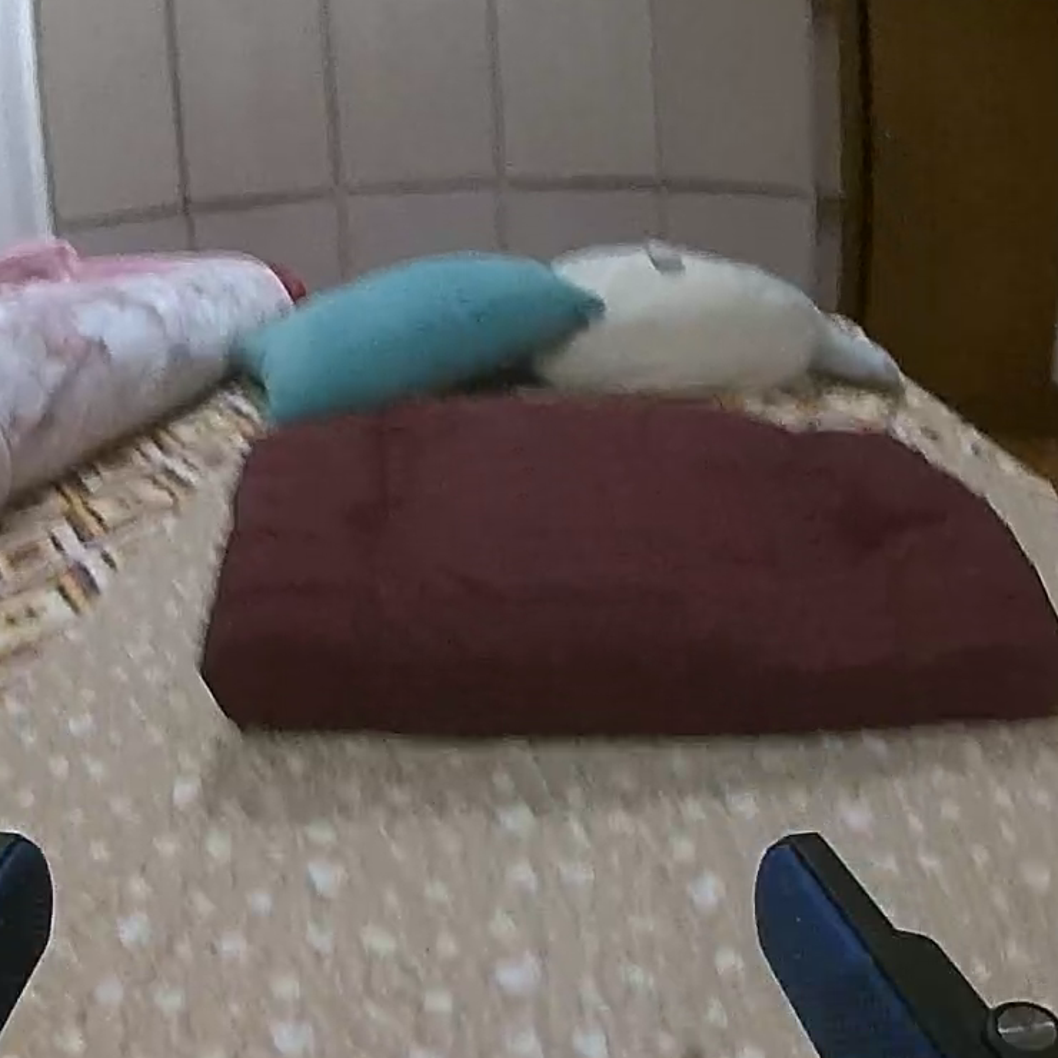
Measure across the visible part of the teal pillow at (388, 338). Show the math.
Physical size ≈ 39.6 cm
Edge pixels: (260, 381), (564, 280)
Size in the image = √((564 − 260)² + (381 − 280)²) = 320 px
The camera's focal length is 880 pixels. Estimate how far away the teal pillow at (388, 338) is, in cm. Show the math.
Depth = focal length × physical size / size in the image = 880 × 39.6 / 320 = 108.9 cm
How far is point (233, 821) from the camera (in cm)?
42.9
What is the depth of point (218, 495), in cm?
85.6
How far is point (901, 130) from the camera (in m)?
2.356
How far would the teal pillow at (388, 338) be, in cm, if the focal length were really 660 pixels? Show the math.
Depth = focal length × physical size / size in the image = 660 × 39.6 / 320 = 81.7 cm
